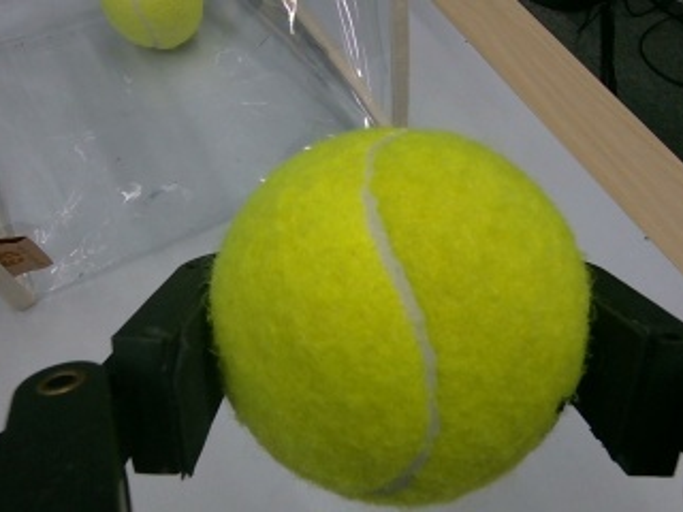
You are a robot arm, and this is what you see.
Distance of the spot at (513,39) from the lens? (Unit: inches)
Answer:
15.7 inches.
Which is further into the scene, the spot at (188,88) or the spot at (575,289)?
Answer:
The spot at (188,88).
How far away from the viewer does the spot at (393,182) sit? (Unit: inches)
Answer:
2.7 inches.
